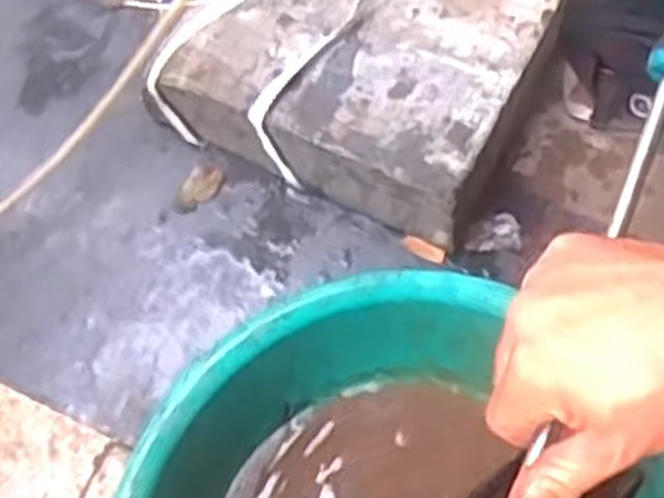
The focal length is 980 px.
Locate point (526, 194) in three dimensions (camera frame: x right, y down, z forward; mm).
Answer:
(152, -43, 753)

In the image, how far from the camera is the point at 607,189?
75.0 cm

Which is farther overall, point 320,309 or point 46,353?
point 46,353

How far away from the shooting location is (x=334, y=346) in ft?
2.120

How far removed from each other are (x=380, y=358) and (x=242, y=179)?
19.0 cm

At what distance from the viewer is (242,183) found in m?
0.772

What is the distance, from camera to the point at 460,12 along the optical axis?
0.689m

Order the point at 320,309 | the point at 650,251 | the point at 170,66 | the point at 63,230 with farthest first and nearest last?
the point at 63,230, the point at 170,66, the point at 320,309, the point at 650,251

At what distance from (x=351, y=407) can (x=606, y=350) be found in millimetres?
337

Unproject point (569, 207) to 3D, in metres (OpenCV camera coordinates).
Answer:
(0.184, -0.032, 0.747)

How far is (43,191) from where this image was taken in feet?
2.547

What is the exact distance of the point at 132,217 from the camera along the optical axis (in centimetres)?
77.5

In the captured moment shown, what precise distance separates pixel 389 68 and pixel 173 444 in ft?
0.943

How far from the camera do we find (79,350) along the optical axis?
739mm

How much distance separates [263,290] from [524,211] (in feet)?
0.684

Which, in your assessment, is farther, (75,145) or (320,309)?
(75,145)

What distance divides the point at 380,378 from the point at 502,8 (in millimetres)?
279

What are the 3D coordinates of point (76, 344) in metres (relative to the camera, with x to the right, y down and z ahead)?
(-0.184, 0.069, 0.740)

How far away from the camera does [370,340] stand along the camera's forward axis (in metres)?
0.650

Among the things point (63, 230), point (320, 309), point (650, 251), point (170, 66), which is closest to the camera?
point (650, 251)

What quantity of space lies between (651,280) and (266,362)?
0.974ft

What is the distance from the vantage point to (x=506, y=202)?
752mm
